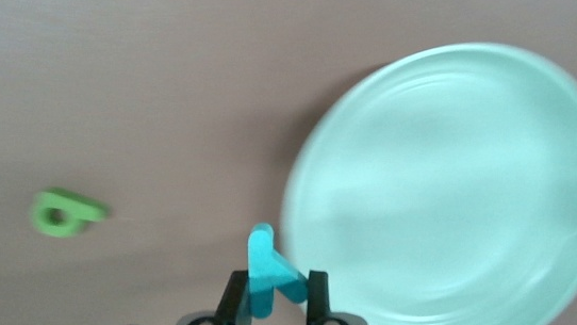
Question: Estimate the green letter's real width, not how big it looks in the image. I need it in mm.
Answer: 31 millimeters

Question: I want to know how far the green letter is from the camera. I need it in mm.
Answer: 227 millimeters

